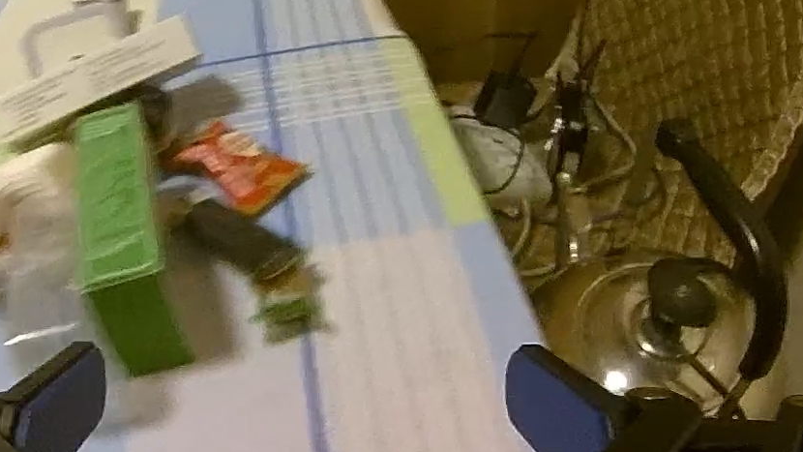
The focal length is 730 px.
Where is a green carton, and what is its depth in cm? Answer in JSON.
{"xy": [115, 202], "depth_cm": 28.6}
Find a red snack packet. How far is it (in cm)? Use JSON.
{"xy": [255, 176], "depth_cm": 36.5}
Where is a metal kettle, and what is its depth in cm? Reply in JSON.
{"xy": [696, 329], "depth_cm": 40.8}
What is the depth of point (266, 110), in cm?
42.2
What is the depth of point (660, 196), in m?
0.774
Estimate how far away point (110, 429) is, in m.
0.271
